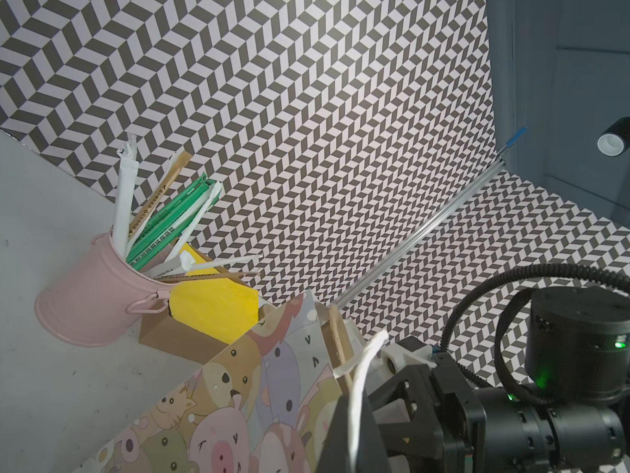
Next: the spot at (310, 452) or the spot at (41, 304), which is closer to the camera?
spot at (310, 452)
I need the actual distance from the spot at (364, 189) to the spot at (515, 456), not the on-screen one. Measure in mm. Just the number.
716
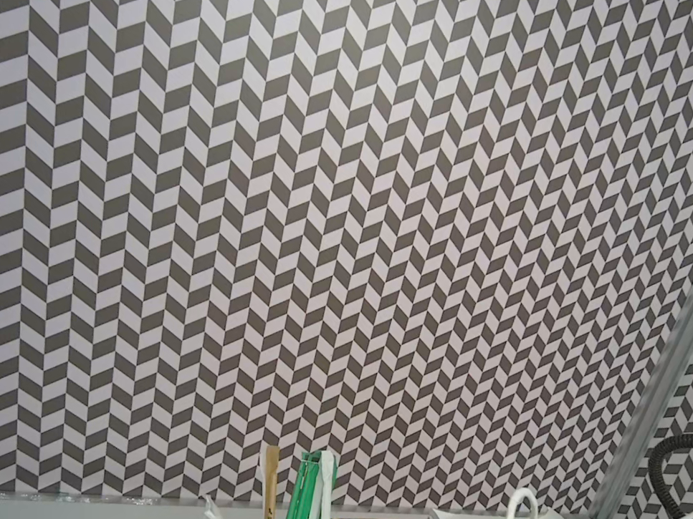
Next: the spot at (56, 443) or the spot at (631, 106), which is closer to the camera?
spot at (56, 443)
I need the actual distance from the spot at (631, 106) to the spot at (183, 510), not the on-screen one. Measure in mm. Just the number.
813
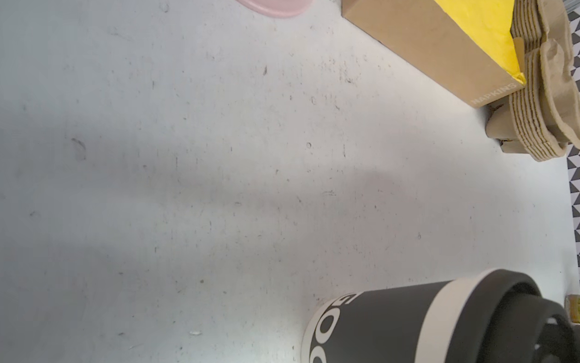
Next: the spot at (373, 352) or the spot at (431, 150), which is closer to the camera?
spot at (373, 352)
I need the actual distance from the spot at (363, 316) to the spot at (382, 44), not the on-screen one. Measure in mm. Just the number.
233
